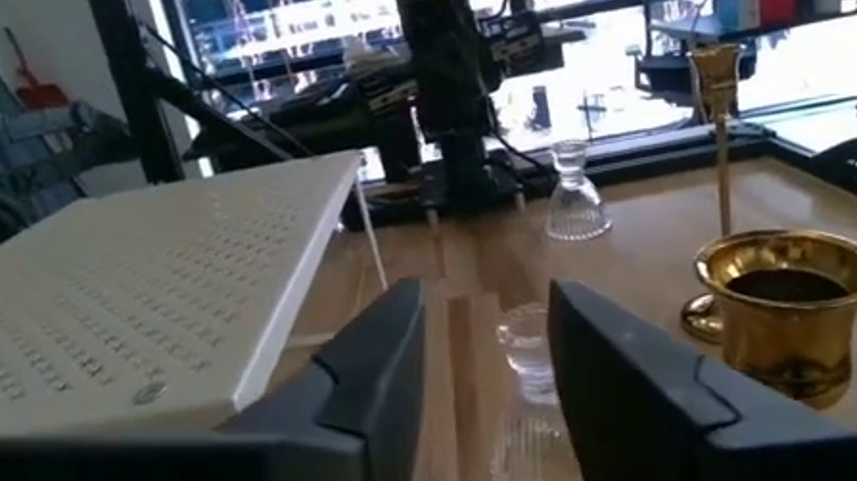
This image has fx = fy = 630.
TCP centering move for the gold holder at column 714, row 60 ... 0.159 metres right, then 0.000 metres up.
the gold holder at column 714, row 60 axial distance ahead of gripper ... 0.291 metres.
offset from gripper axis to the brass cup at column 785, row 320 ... 0.053 metres right, then 0.006 metres down.
